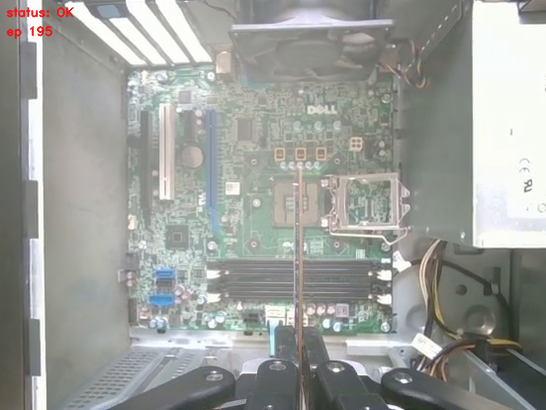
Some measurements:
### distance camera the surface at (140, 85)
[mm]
366

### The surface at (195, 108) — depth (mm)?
361

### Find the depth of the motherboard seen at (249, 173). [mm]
358

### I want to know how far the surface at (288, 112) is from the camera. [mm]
356

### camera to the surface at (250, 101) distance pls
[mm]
359

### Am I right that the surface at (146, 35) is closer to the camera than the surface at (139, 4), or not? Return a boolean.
false

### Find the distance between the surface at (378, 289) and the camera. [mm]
336

